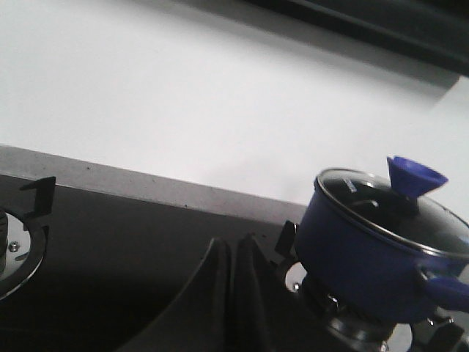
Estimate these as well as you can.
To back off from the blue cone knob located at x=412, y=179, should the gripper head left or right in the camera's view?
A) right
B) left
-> B
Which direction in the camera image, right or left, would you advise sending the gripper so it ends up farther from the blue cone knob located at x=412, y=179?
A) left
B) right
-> A
